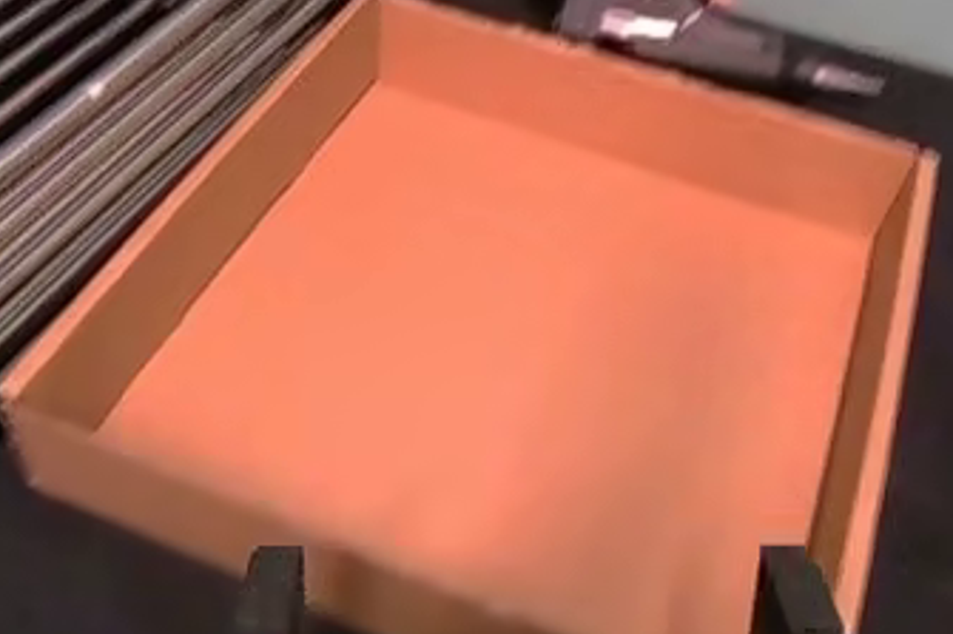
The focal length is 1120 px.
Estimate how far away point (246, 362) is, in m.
0.325
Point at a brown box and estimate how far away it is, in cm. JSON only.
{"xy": [522, 325], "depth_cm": 34.3}
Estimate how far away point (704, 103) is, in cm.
37.4
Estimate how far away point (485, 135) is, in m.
0.407
